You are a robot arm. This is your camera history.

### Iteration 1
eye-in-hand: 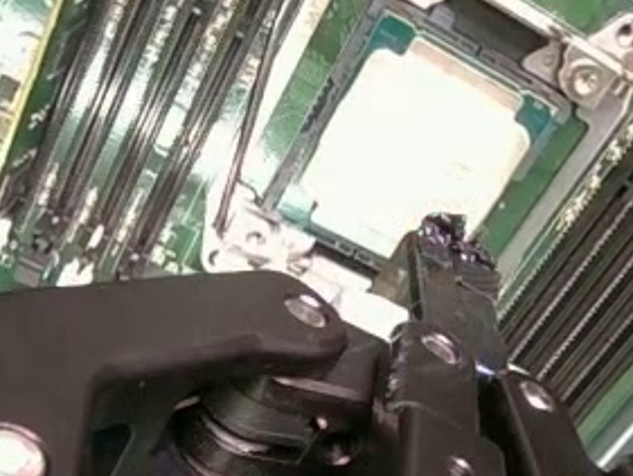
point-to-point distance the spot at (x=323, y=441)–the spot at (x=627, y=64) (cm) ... 13.0

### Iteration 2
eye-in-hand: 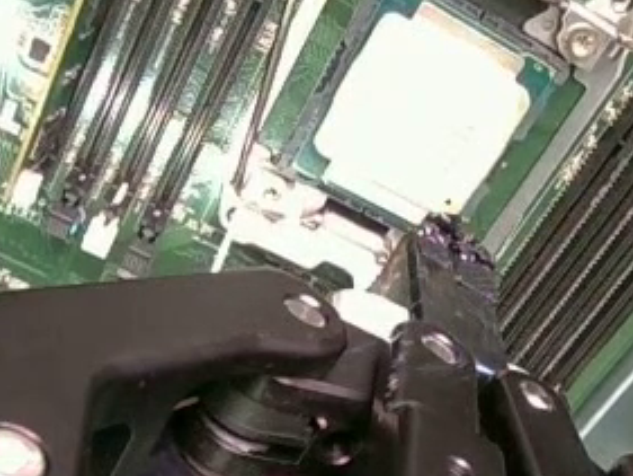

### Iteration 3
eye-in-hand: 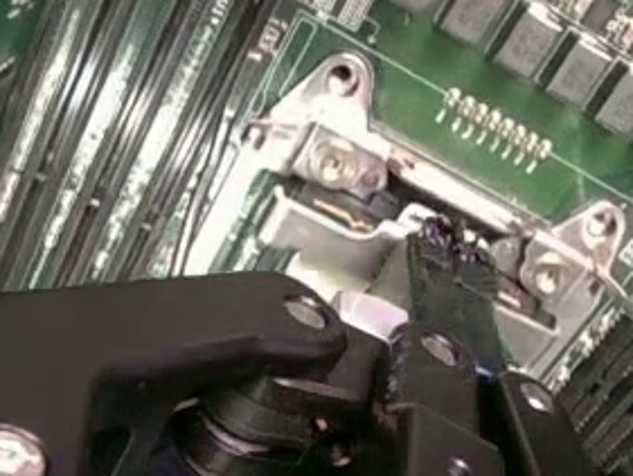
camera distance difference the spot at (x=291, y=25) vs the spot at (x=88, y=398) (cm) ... 7.3

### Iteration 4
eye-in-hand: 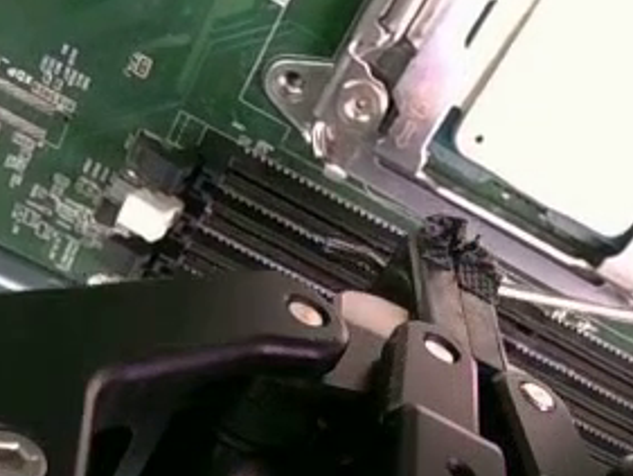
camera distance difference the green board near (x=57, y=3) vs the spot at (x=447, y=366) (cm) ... 5.0
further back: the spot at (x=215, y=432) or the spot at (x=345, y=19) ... spot at (x=345, y=19)

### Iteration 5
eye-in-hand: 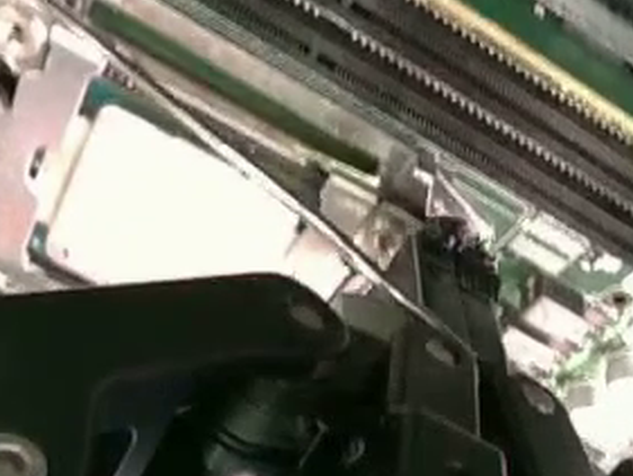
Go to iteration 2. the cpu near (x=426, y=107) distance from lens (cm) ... 21.8
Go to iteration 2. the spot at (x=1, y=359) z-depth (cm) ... 8.0
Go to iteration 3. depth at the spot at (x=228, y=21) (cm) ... 15.4
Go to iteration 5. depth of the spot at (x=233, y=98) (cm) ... 15.1
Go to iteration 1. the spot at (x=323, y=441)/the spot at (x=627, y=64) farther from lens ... spot at (x=627, y=64)
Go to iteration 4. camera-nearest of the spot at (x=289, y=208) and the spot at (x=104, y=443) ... spot at (x=104, y=443)
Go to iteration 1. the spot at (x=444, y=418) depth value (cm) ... 10.3
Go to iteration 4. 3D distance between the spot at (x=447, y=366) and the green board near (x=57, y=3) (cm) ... 9.9
